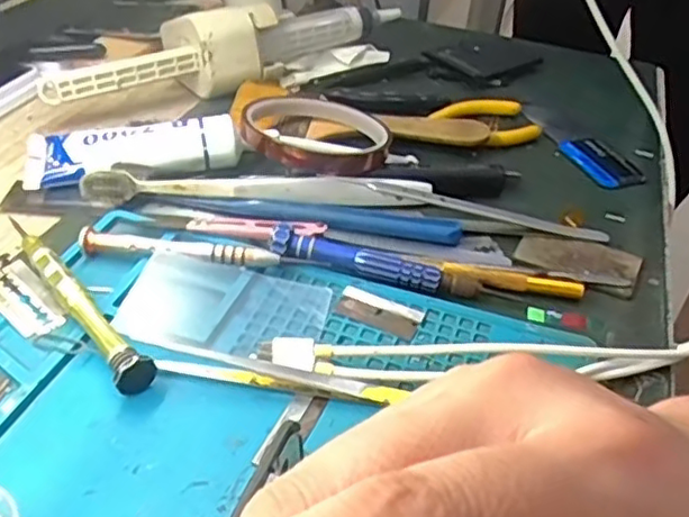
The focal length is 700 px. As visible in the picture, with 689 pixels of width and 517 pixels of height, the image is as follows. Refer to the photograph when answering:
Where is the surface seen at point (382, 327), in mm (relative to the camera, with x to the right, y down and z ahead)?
(17, 31, 314)

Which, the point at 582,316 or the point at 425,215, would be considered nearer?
the point at 582,316

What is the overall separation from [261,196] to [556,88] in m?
0.268

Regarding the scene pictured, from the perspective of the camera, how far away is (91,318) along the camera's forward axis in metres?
0.289

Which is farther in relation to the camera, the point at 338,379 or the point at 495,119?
the point at 495,119

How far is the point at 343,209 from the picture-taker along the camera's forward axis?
0.367 meters

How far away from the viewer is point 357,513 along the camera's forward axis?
0.278 feet

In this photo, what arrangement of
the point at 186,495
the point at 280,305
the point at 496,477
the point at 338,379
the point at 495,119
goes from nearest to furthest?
the point at 496,477
the point at 186,495
the point at 338,379
the point at 280,305
the point at 495,119

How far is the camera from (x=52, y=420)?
0.852 feet

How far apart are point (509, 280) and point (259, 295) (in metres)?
0.119

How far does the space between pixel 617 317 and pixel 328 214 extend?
15.1 centimetres

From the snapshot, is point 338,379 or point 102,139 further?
point 102,139

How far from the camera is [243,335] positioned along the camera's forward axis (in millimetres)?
302

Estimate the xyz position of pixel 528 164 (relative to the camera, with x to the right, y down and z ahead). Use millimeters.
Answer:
(113, -58, 433)

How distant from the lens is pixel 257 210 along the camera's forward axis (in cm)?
36.8

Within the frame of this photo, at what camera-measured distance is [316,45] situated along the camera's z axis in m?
0.510

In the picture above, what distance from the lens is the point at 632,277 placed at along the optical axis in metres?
0.348

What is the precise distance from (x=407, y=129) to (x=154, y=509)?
0.923 ft

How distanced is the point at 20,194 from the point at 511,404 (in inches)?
12.96

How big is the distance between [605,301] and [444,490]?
0.894 feet

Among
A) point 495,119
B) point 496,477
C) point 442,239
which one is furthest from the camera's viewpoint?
point 495,119

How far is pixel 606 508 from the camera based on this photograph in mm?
98

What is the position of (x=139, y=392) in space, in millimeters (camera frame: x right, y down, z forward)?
(-80, 52, 274)
